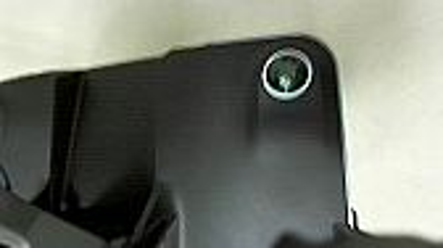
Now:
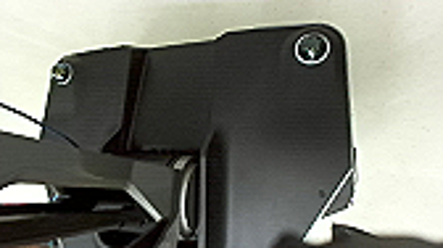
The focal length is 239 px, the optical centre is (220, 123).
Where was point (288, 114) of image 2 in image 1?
[258, 171]
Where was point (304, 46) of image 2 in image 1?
[275, 71]
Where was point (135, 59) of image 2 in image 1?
[65, 87]
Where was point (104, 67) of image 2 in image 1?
[25, 100]
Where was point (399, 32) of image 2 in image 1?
[412, 20]
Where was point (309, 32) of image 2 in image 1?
[283, 49]
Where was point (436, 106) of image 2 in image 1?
out of view
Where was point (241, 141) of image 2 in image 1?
[194, 210]
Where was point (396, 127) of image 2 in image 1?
[409, 144]
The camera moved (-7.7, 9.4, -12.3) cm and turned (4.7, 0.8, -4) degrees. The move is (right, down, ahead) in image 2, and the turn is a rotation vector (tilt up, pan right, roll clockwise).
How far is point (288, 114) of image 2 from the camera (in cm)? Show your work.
Same point in image 1: (258, 171)
Lens distortion: small
Corrected for the turn = (258, 171) rotated by (-4.7, -0.8, 4) degrees = (251, 194)
Disparity in y = 194 - 114 = 80 px
Pixels from centre = 194 - 123 = 71 px
Depth = (focal length * move down - pixels from centre * move ahead) / disparity = (239 * 9.4 - 71 * (-12.3)) / 80 = (2246.6 - (-873.3)) / 80 = 3119.9 / 80 = 39.0 cm
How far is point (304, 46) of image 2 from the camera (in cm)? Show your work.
Same point in image 1: (275, 71)
Lens distortion: small
Corrected for the turn = (275, 71) rotated by (-4.7, -0.8, 4) degrees = (274, 95)
Disparity in y = 95 - 46 = 49 px
Pixels from centre = 95 - 123 = -28 px
Depth = (focal length * move down - pixels from centre * move ahead) / disparity = (239 * 9.4 - (-28) * (-12.3)) / 49 = (2246.6 - 344.4) / 49 = 1902.2 / 49 = 38.8 cm
